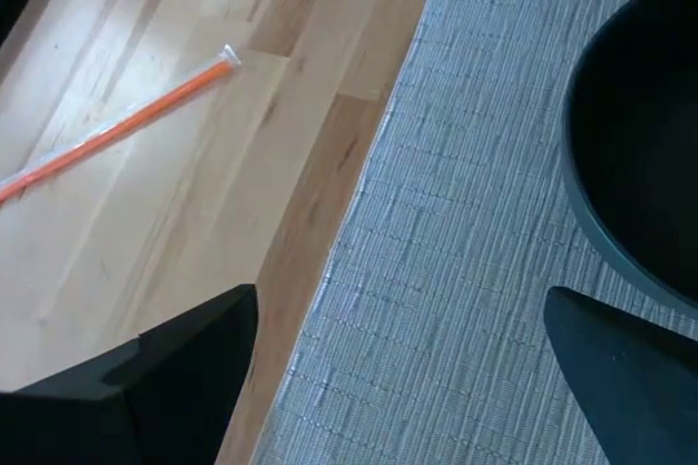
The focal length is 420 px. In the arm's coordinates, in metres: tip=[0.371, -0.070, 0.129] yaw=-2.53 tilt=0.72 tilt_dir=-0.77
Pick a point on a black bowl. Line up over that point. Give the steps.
Black bowl: at (674, 110)
Going straight down, the gripper lands at: (429, 351)
Error right in the image ≈ 0.128 m
Error up in the image ≈ 0.109 m
Image right, in the arm's axes = (cos(yaw), sin(yaw)) = (cos(-2.53), sin(-2.53)) = (-0.819, -0.574)
Image up, in the arm's axes = (-sin(yaw), cos(yaw)) = (0.574, -0.819)
Move = error right × image right + error up × image up = 0.128 × (-0.819, -0.574) + 0.109 × (0.574, -0.819) = (-0.042, -0.163) m
New position = tip + move = (0.371, -0.070) + (-0.042, -0.163) = (0.329, -0.233) m
Length of the move = √((-0.042)² + (-0.163)²) = 0.168 m
Lined up before moving (within 0.02 m)? 0.168 ≥ 0.02, so no
